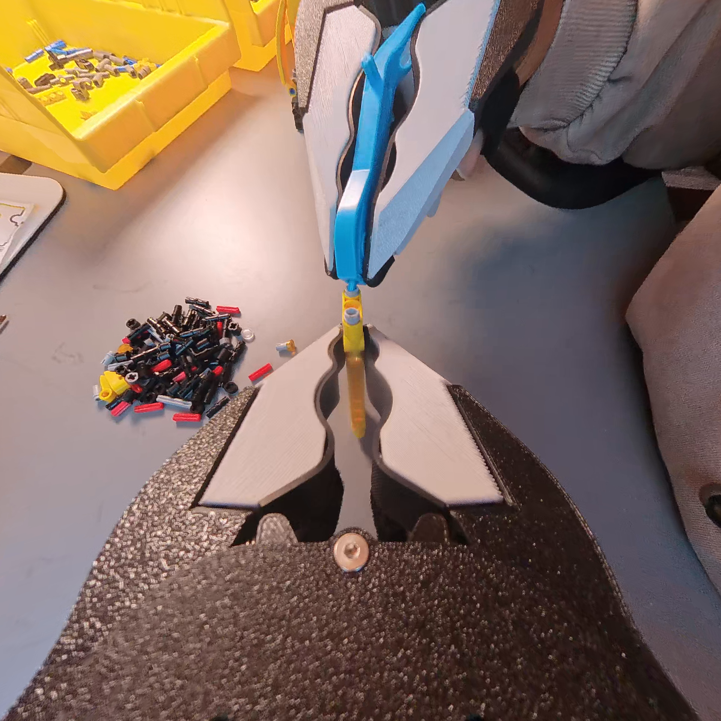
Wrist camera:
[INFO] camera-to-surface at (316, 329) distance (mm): 215
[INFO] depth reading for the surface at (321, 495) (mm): 72
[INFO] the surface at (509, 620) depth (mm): 45
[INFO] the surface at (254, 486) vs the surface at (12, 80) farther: surface at (12, 80)
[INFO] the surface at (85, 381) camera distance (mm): 200
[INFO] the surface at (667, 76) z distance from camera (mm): 184
